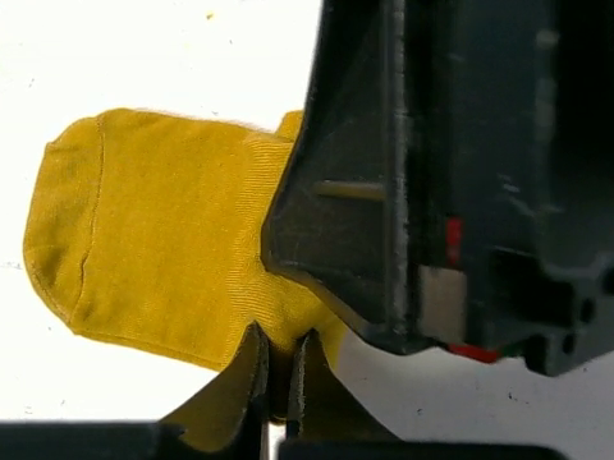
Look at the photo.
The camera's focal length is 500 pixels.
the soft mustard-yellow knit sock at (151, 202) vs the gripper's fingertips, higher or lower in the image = higher
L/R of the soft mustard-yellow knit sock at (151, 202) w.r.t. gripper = left
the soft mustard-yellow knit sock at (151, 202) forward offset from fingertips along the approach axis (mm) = 52
